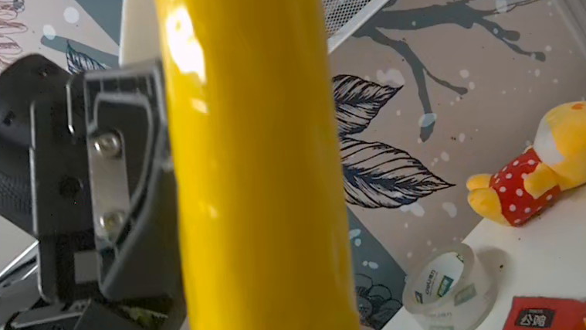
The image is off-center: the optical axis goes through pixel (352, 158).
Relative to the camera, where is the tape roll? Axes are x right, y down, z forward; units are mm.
(103, 138, 582)
